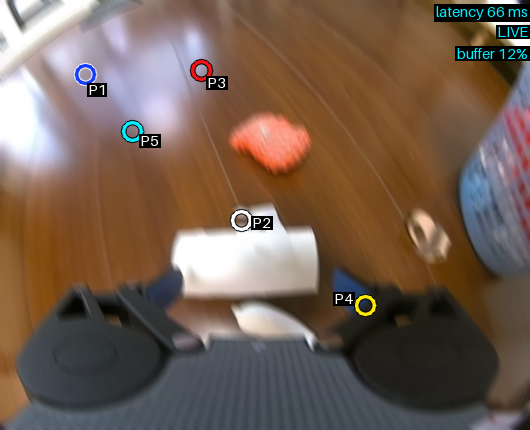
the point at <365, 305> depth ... 0.08 m
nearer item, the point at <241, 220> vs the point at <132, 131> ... The point at <241, 220>
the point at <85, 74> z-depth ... 0.34 m
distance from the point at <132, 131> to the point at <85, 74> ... 0.29 m
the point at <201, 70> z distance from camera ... 0.31 m
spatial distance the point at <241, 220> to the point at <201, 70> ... 0.24 m
